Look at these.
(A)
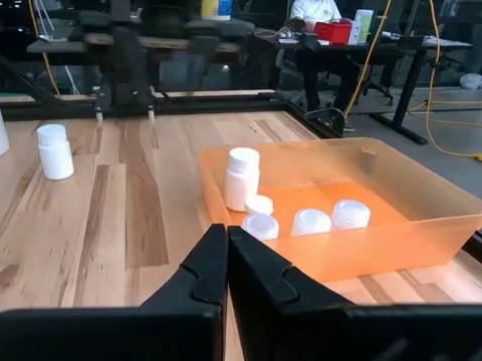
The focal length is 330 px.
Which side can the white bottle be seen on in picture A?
left

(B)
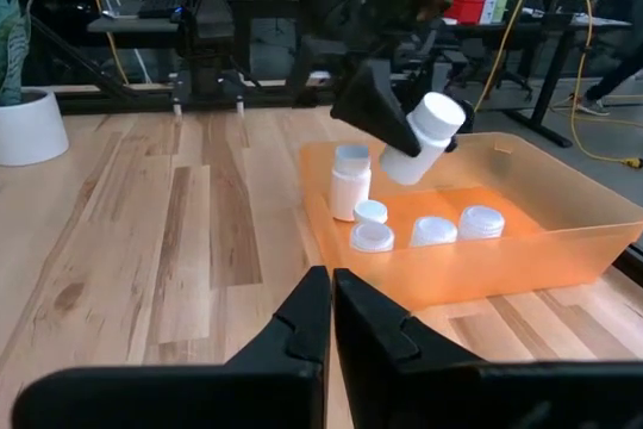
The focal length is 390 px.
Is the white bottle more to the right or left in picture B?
right

